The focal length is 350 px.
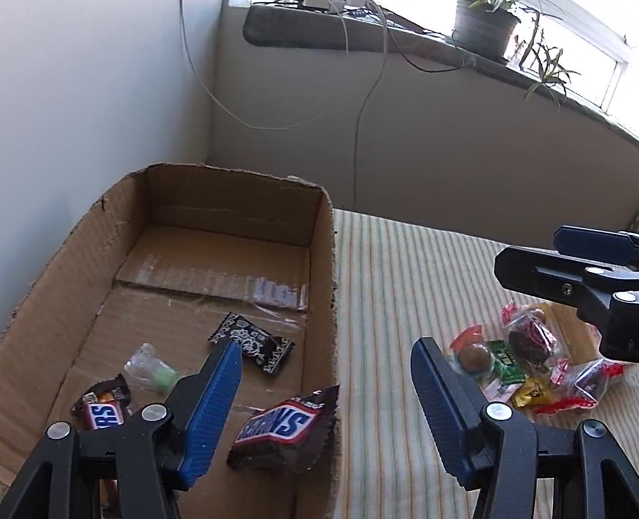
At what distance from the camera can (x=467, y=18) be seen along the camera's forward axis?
1.693 feet

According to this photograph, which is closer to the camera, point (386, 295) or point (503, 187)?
point (386, 295)

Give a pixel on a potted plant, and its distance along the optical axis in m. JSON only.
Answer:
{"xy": [483, 18], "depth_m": 0.494}

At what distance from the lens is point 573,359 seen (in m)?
0.26

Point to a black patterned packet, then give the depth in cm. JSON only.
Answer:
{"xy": [251, 337], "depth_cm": 21.6}

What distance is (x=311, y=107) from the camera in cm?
60.9

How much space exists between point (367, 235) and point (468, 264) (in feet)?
0.36

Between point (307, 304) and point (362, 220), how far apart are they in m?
0.14

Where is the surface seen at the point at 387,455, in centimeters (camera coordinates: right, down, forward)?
(4.0, 11.6, 18.0)

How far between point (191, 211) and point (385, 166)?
48.1 centimetres

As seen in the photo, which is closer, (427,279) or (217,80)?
(427,279)

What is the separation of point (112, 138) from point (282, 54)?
374mm

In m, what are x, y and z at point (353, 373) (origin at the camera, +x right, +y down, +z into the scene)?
(0.022, 0.077, 0.225)

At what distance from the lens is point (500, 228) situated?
2.487 ft

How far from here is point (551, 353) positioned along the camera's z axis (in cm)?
22.7

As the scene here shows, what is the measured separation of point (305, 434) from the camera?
0.12 meters

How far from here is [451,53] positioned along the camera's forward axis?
0.52m

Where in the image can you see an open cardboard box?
(322, 275)

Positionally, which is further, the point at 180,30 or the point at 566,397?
the point at 180,30

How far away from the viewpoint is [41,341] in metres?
0.15
